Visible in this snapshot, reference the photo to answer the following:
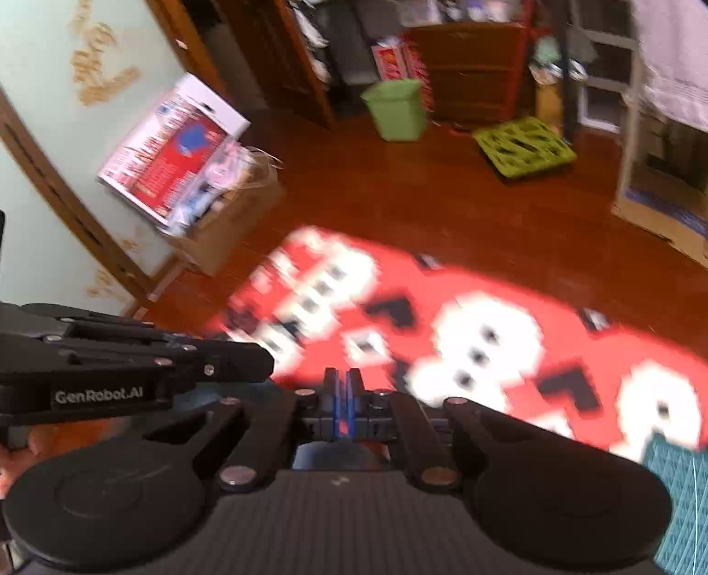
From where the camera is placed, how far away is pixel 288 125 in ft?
6.658

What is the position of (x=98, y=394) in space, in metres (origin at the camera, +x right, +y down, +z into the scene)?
(-0.090, 0.038, 0.092)

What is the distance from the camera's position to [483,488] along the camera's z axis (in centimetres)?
5.0

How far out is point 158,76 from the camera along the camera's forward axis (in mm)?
1010

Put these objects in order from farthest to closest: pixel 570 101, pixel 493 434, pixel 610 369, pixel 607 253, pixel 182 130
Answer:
pixel 182 130 → pixel 570 101 → pixel 607 253 → pixel 610 369 → pixel 493 434

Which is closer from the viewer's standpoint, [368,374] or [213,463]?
[213,463]

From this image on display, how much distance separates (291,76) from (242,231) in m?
1.192

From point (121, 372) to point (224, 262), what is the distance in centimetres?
122.4

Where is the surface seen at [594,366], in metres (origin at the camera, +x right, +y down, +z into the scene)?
(0.144, 0.046, 0.163)

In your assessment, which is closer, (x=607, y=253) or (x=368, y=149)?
(x=607, y=253)

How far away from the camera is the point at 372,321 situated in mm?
232

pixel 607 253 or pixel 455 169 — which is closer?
pixel 607 253

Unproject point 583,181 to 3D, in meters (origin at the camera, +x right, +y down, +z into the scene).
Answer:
(0.798, -0.370, 0.951)

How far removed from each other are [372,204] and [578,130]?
992 mm

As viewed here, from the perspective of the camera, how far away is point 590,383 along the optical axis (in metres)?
0.158

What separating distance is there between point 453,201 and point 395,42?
0.957 metres

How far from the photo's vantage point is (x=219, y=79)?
1.162 meters

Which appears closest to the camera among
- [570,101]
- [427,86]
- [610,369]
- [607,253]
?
[610,369]

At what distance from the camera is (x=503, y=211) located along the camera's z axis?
98.7 centimetres

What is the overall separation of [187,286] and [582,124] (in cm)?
184.4

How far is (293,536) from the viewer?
41 mm

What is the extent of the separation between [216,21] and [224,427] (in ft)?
9.672

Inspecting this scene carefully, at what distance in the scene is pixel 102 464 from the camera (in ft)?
0.148
